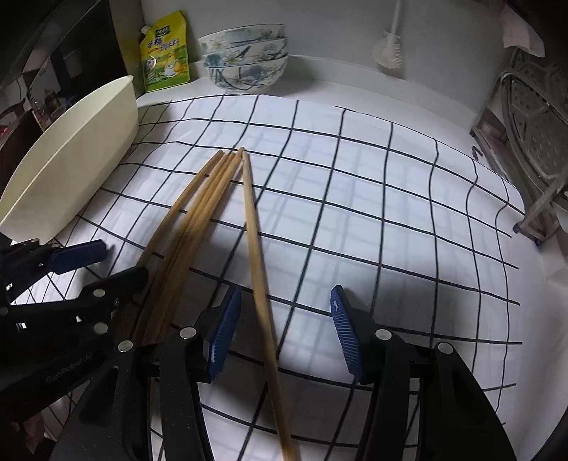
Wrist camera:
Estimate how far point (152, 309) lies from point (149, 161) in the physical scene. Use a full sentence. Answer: The actual distance between point (149, 161) and point (152, 309) is close to 6.1 in.
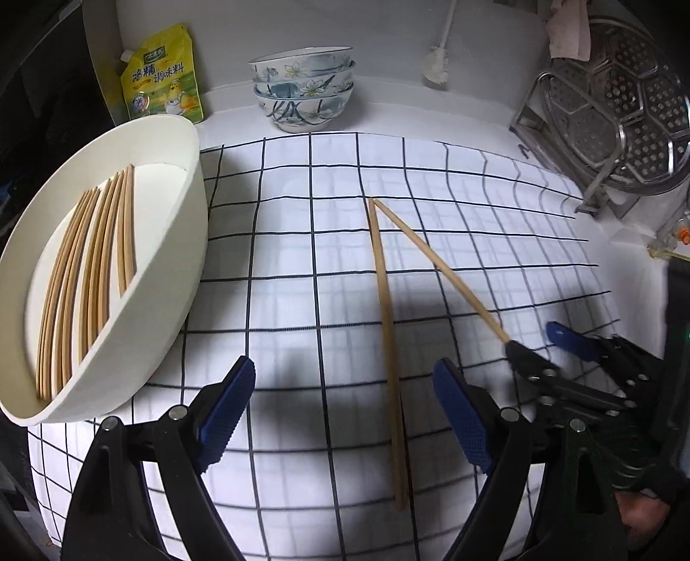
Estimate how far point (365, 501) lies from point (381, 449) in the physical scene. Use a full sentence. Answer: The actual distance between point (381, 449) and point (365, 501) is close to 1.4 in.
